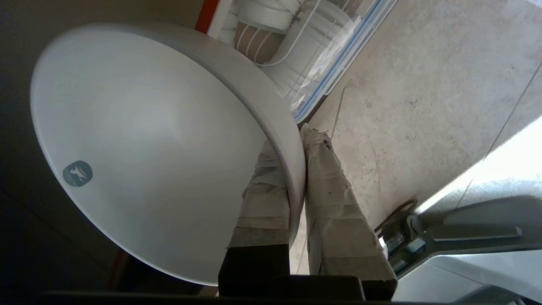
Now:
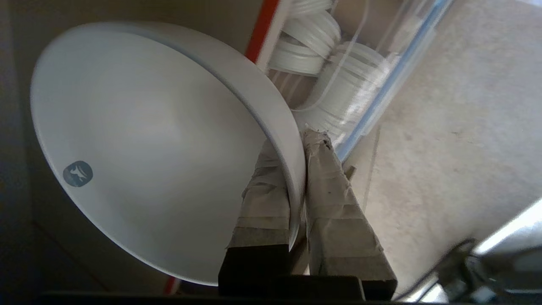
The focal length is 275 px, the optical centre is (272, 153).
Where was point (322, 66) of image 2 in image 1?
[291, 22]
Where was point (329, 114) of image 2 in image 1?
[294, 71]
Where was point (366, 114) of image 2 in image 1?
[329, 73]
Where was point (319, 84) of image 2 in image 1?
[286, 40]
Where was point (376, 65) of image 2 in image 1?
[341, 25]
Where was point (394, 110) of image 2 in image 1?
[358, 77]
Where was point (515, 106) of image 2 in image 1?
[463, 80]
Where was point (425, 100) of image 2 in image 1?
[387, 69]
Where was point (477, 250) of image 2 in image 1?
[417, 209]
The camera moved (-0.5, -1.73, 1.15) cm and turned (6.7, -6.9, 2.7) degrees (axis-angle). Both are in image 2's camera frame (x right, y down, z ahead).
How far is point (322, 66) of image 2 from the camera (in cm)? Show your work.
Same point in image 1: (291, 22)
Lens distortion: small
Corrected for the turn = (291, 22) rotated by (-6.7, 6.9, -2.7) degrees = (318, 57)
Disparity in y = 57 − 66 = -9 px, too small to triangulate
Depth by eye ≈ 37.3 cm
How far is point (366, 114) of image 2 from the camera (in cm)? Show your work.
Same point in image 1: (329, 73)
Lens distortion: small
Corrected for the turn = (329, 73) rotated by (-6.7, 6.9, -2.7) degrees = (359, 102)
Disparity in y = 102 − 114 = -12 px
Pixels from centre = 102 − 153 = -51 px
Depth = (focal length × move down − pixels from centre × move ahead) ÷ disparity = (275 × (-1.73) − (-51) × 1.15) ÷ (-12) = (-475.75 − (-58.65)) ÷ (-12) = -417.1 ÷ (-12) = 34.8 cm
